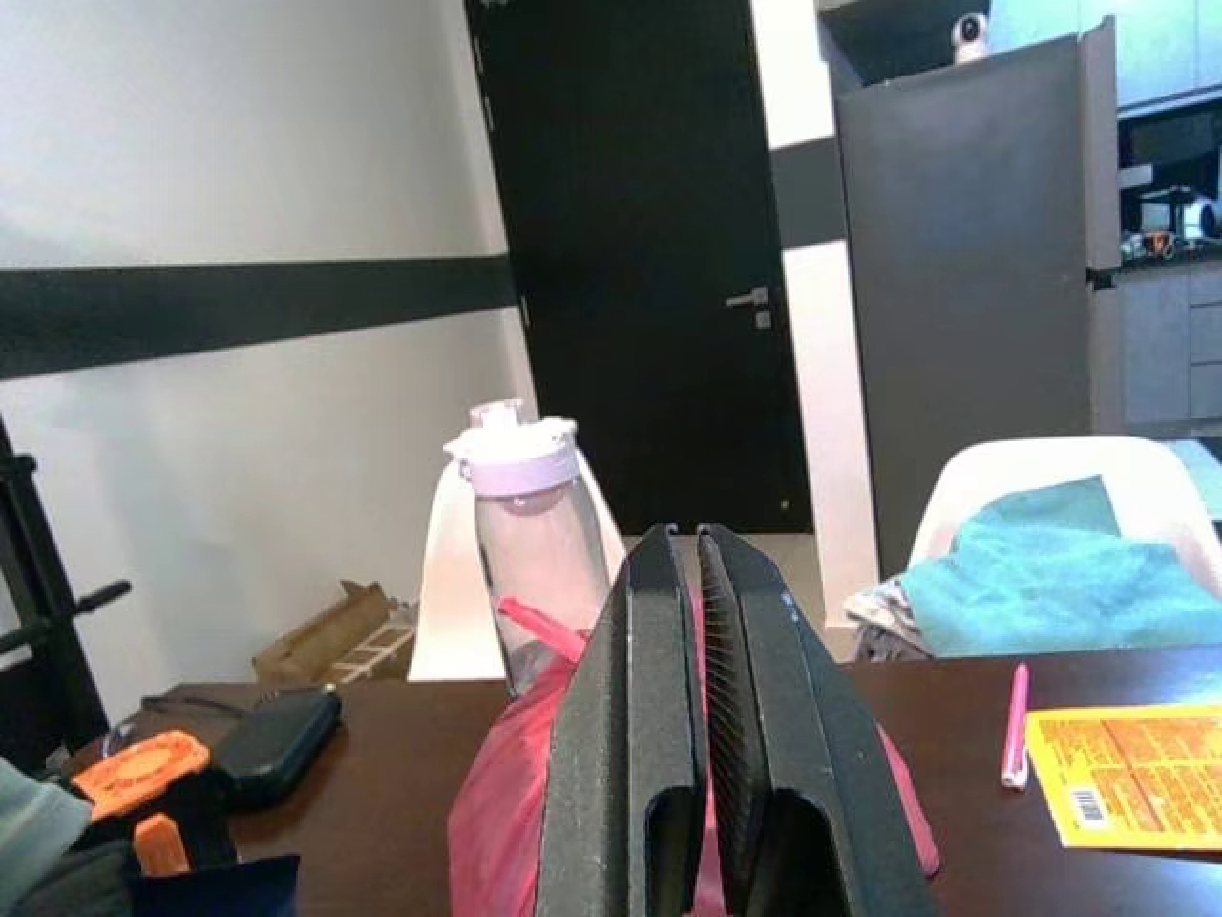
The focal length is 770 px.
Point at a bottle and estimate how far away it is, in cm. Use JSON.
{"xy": [537, 520], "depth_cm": 44.3}
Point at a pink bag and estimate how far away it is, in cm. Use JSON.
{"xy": [493, 830], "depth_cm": 34.0}
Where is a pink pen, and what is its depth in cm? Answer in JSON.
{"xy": [1016, 730], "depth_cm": 44.0}
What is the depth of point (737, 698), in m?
0.076
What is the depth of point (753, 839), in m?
0.069
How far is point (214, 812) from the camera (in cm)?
44.9
